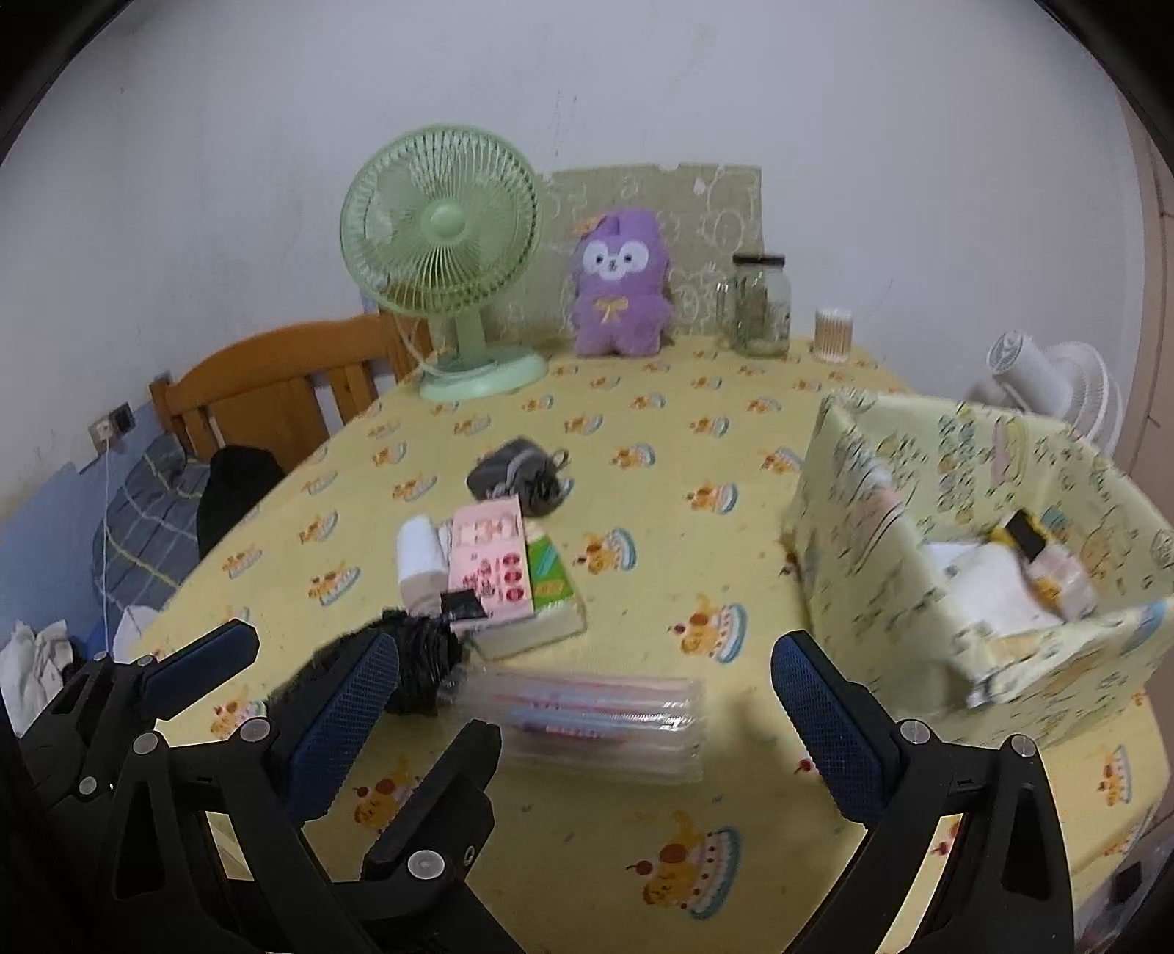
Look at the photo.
Input: Could you tell me the width of the pink printed packet? (in inches)
Output: 1.6
Input: Which is at a greater distance from the camera, the fan or the plush?
Output: plush
Input: What's the z-distance of the pink printed packet from the camera? (in inches)
Output: 8.5
Input: How far is the pink printed packet near (x=494, y=566) to the fan near (x=445, y=221)? (in inches)
Output: 13.7
